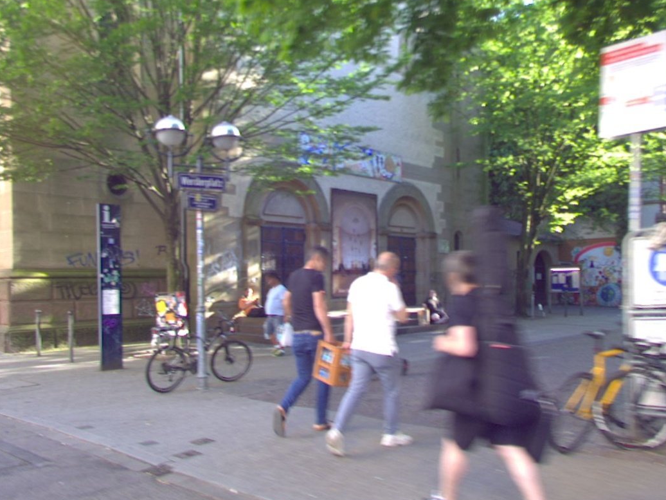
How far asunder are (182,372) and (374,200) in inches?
522

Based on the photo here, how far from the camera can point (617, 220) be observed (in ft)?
106

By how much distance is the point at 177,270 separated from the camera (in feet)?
44.2

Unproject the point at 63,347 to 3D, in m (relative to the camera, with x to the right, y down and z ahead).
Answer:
(-5.81, 2.05, 13.92)

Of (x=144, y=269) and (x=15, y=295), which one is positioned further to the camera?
(x=144, y=269)

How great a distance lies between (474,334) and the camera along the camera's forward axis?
346cm

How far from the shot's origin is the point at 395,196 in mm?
22134

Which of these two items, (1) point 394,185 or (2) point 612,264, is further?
(2) point 612,264

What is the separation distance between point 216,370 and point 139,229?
754cm

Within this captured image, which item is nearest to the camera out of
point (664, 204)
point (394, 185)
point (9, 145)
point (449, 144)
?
point (9, 145)

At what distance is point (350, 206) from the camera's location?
67.1 ft

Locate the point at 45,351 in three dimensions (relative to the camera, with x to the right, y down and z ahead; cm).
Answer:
(-588, 202, 1318)

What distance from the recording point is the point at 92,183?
50.2ft

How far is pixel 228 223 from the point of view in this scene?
17.0 metres

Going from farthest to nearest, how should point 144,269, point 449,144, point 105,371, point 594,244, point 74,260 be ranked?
point 594,244 → point 449,144 → point 144,269 → point 74,260 → point 105,371

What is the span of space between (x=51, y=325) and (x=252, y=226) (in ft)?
18.6

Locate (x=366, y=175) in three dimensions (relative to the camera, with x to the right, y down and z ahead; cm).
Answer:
(113, -237, 2114)

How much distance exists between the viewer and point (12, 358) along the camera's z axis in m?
12.1

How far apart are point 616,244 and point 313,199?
19.4 m

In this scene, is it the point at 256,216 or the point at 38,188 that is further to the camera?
the point at 256,216

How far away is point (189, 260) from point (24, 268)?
13.3 ft

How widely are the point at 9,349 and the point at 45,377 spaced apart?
4.27 m

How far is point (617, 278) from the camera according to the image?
3240 cm
